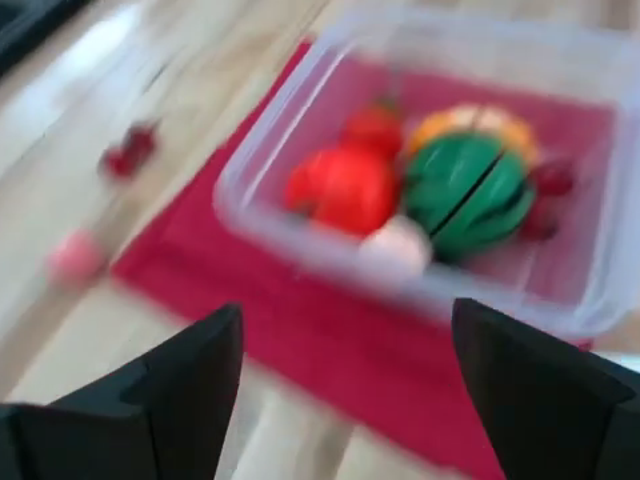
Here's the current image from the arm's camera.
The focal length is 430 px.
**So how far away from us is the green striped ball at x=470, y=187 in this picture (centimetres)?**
19.4 centimetres

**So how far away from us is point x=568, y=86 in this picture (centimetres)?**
24.0 centimetres

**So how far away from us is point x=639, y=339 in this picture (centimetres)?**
21.4 centimetres

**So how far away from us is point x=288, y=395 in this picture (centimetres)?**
21.4 centimetres

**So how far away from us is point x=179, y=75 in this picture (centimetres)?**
36.2 centimetres

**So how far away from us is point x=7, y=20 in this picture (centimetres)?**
45.4 centimetres

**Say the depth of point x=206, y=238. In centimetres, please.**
25.6 centimetres

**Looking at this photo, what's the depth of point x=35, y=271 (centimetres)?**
26.6 centimetres

